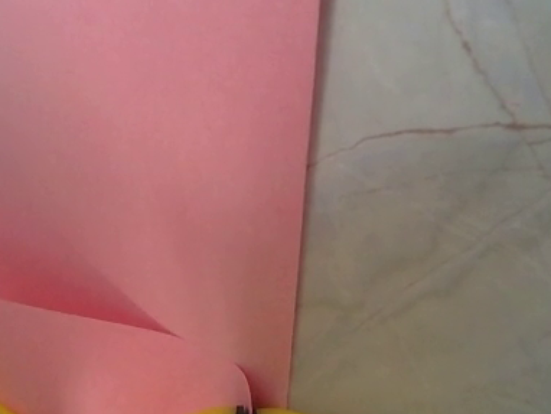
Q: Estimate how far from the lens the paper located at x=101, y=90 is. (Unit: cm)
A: roughly 8.3 centimeters
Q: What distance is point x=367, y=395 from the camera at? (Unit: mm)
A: roughly 80 millimeters
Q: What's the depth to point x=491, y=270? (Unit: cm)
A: roughly 6.7 centimeters
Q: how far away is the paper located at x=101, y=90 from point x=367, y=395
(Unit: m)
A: roughly 0.059 meters
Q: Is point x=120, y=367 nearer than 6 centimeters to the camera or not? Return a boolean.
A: false
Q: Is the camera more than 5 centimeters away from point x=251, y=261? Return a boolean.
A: true
